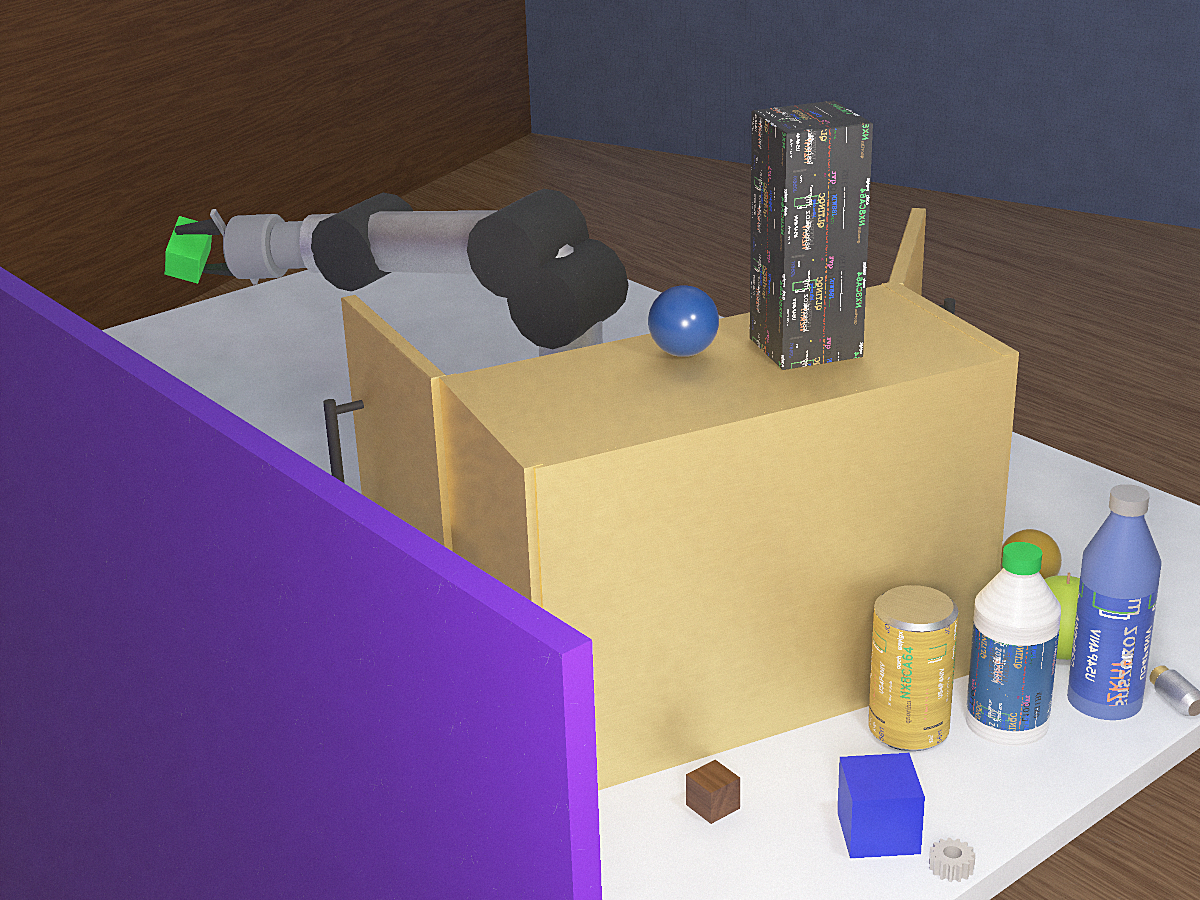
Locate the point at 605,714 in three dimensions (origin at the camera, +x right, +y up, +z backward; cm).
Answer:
(0.4, -20.5, -133.5)

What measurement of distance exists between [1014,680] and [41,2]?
3136 millimetres

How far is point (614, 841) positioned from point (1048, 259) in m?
3.489

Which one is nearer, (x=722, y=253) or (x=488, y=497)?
(x=488, y=497)

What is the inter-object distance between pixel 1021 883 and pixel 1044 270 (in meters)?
2.377

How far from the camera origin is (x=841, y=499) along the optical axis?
1.348 meters

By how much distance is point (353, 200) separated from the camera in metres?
4.929

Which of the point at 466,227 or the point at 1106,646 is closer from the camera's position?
the point at 1106,646

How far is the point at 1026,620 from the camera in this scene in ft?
4.422

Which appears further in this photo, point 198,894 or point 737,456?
point 198,894

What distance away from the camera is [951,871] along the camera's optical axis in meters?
1.252

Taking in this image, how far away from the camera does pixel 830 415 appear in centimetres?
130.9

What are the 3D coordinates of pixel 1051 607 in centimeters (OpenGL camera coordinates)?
(35.6, -12.4, -135.7)

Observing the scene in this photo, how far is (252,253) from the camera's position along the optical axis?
200.7 cm

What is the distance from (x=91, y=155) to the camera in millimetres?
4038

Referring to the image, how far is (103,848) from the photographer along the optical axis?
162.7 centimetres

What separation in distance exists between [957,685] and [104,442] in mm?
733
